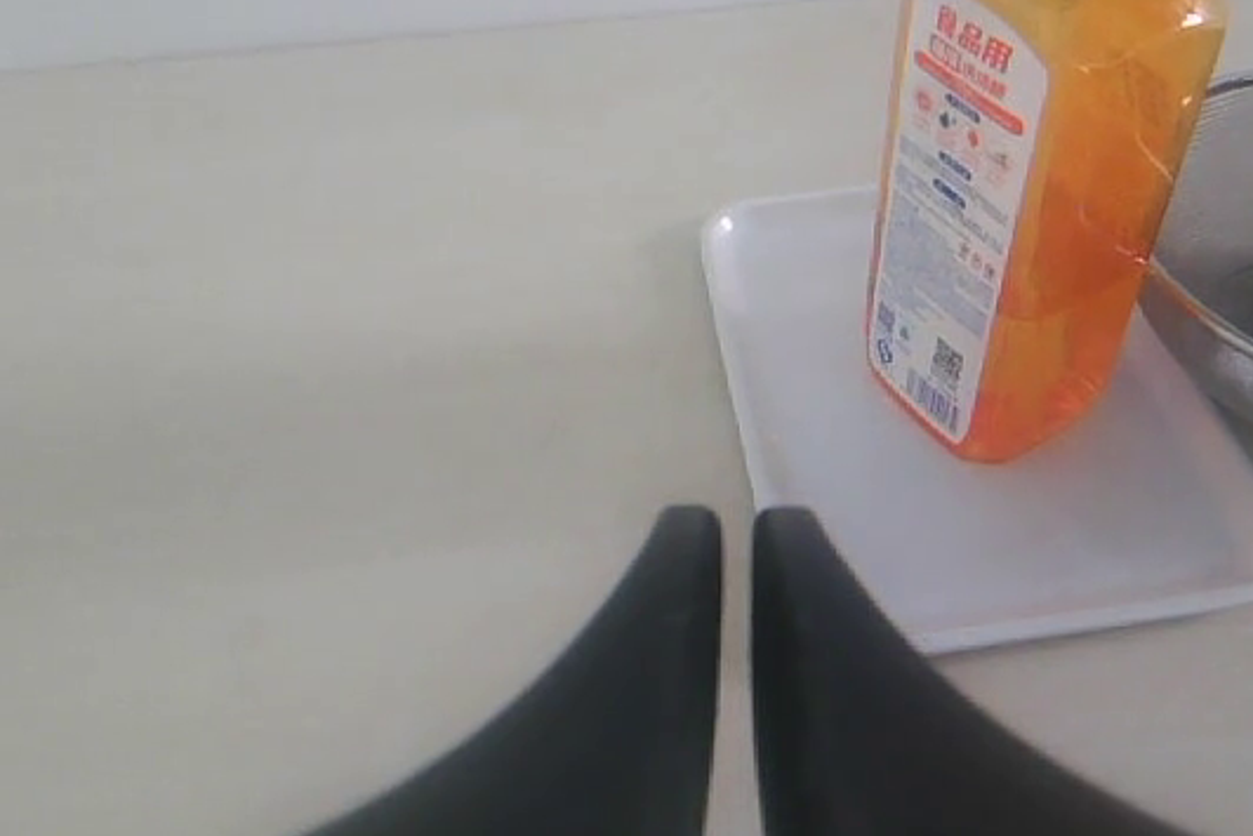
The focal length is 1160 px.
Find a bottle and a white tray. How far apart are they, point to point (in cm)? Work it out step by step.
Bottle: pixel (1061, 10), depth ≈ 33.1 cm
White tray: pixel (1138, 516), depth ≈ 44.6 cm
Offset across the image ≈ 17.4 cm
Depth offset = 44.6 − 33.1 = 11.5 cm
Total distance = √(offset across the image² + depth offset²) = √(17.4² + 11.5²) = 20.9 cm
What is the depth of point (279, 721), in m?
0.394
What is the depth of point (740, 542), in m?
0.104
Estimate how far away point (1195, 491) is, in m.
0.454
